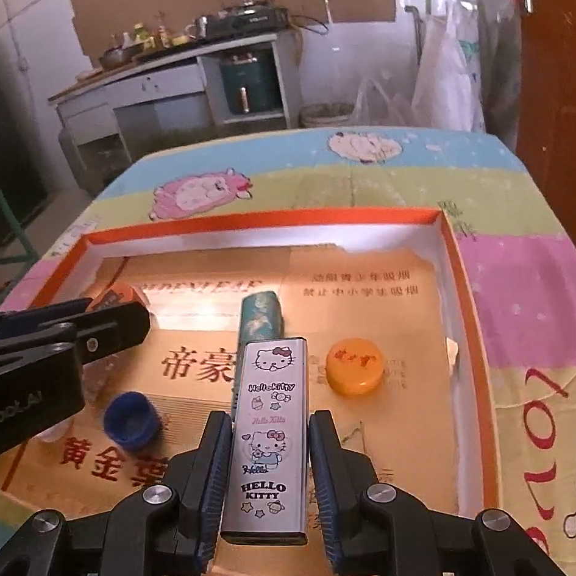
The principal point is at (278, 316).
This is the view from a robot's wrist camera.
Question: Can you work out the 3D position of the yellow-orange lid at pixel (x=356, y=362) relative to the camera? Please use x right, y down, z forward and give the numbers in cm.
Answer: [4.1, 1.9, 18.2]

